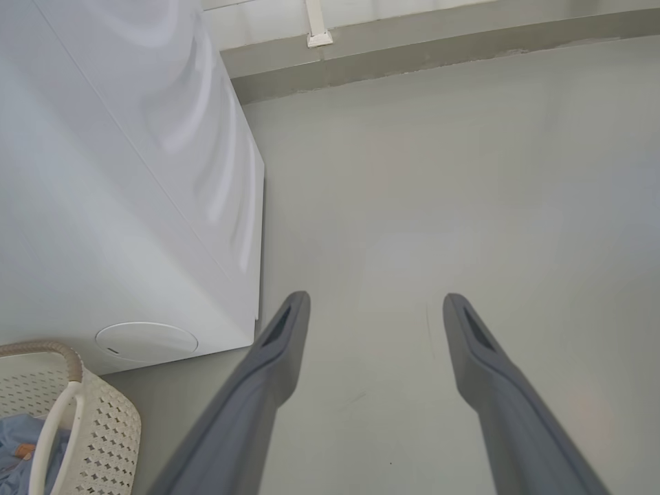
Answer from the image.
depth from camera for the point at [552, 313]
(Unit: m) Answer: The depth is 0.411 metres.
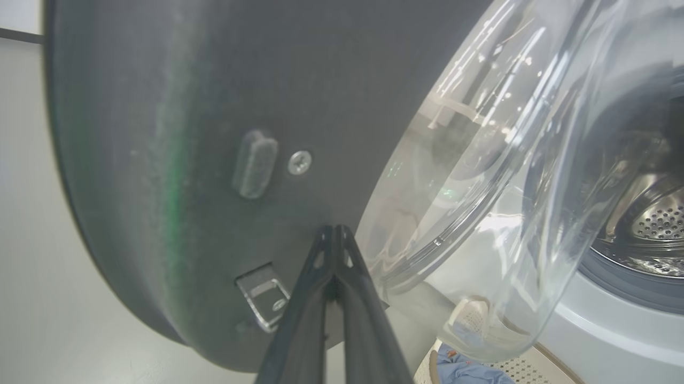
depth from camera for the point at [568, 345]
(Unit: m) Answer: The depth is 0.427 metres.
